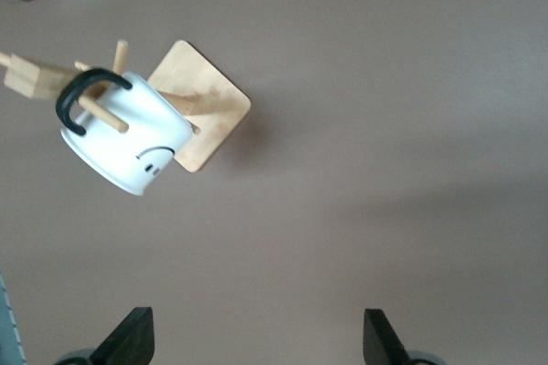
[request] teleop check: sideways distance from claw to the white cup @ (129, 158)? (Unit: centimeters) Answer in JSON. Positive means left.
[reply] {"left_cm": 12.9}
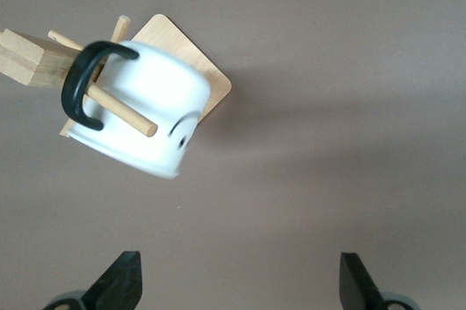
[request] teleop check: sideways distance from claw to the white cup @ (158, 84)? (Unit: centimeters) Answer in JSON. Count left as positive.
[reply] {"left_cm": 6.9}
